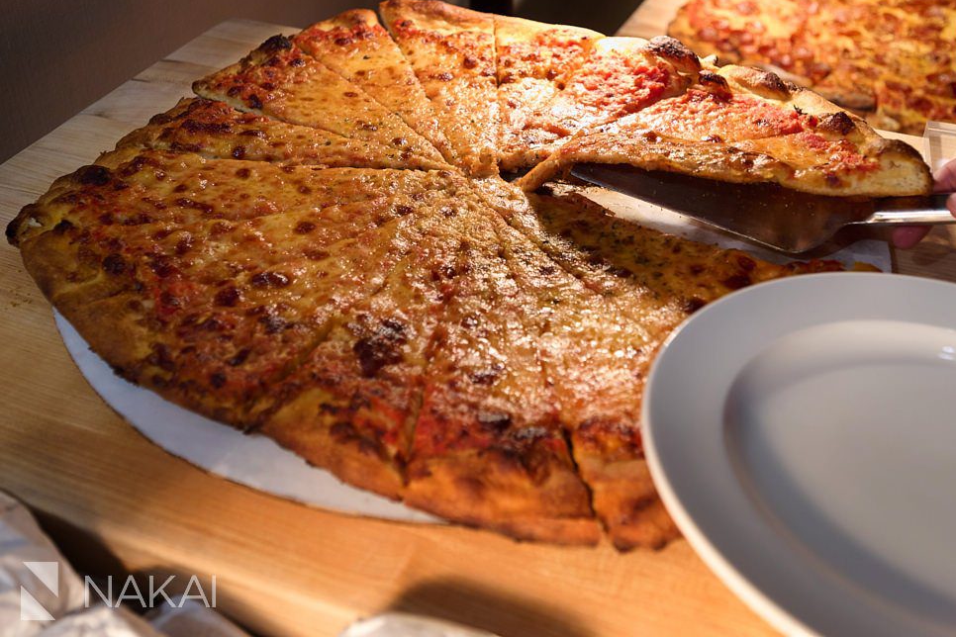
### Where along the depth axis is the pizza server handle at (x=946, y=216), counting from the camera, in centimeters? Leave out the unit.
69.8

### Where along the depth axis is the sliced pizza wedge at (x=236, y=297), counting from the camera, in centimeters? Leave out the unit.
68.5

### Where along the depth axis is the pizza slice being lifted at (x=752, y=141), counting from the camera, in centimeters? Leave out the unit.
78.1

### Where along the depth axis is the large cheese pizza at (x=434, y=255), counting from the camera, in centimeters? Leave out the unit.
72.1

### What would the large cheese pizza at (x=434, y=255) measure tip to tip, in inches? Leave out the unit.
17.7

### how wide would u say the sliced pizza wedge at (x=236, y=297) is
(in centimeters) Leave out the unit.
9.4

